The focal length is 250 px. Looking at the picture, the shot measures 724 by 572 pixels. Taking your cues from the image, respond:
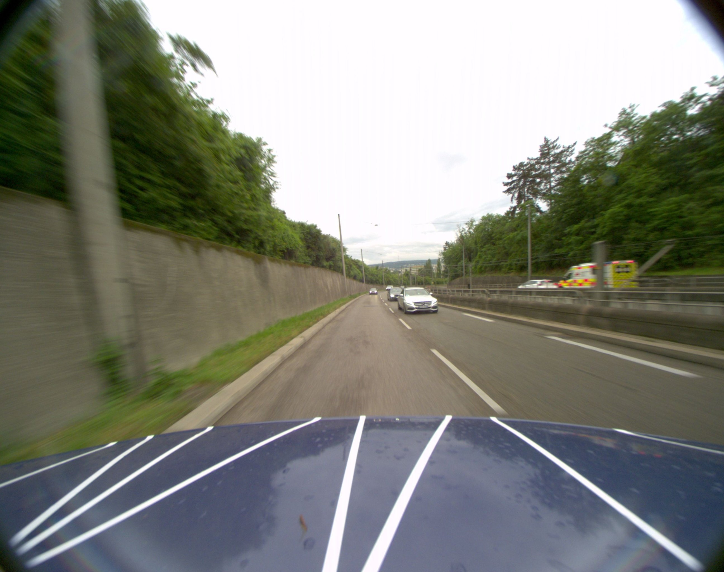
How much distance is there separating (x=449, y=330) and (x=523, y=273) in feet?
121

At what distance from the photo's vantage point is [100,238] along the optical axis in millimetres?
3307

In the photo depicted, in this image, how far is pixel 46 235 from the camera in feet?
9.51

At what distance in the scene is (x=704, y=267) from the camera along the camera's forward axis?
61.1ft

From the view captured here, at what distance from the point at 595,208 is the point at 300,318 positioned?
36.4 m

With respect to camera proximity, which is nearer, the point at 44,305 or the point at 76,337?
the point at 44,305

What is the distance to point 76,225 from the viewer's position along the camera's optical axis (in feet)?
10.3

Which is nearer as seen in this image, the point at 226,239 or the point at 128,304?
the point at 128,304

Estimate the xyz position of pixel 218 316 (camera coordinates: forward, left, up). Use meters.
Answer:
(5.87, 3.34, -0.63)

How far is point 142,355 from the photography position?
3.83 m

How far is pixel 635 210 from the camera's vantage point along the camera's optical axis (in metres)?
22.9

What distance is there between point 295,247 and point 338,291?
10839mm

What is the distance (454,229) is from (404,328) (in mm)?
74585

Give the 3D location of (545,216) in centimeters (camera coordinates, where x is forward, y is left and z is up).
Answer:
(4378, -3133, 1247)

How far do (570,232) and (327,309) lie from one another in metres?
34.1

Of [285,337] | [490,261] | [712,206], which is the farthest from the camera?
[490,261]

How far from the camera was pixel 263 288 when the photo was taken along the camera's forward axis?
8.61 metres

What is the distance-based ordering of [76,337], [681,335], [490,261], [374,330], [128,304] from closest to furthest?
[76,337]
[128,304]
[681,335]
[374,330]
[490,261]

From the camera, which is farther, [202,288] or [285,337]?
[285,337]

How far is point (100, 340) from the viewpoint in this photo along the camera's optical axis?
10.7 feet

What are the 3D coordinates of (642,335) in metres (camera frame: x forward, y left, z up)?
(5.65, -6.20, -1.03)

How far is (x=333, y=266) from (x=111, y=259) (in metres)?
32.1

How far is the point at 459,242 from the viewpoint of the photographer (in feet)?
256
